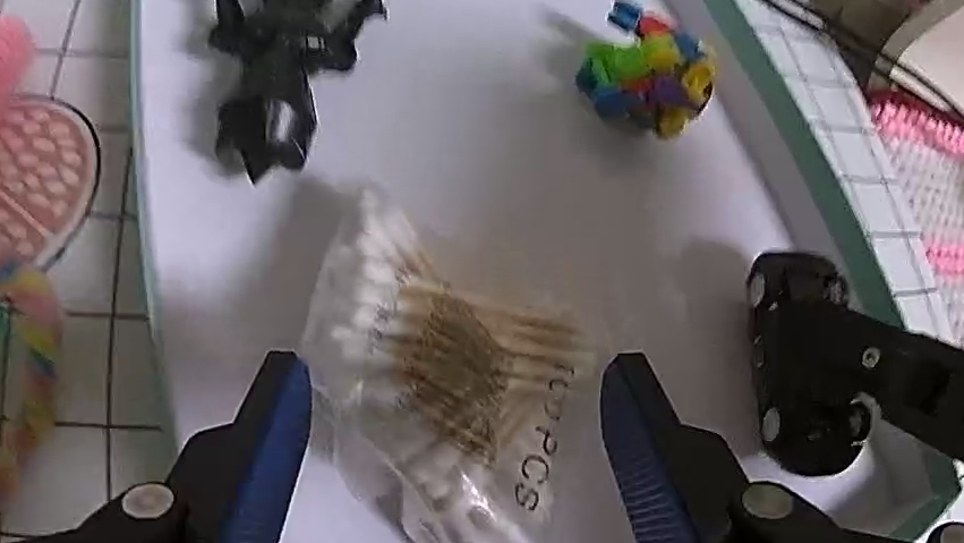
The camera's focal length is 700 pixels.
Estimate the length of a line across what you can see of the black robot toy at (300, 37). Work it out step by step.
Actual size: about 4.7 cm
Edge pixels: (208, 48), (363, 30)
Apparent size = sqrt((363 - 208)^2 + (48 - 30)^2) = 156 px
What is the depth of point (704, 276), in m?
0.225
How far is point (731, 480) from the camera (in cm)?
8.0
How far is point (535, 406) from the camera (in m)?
0.152
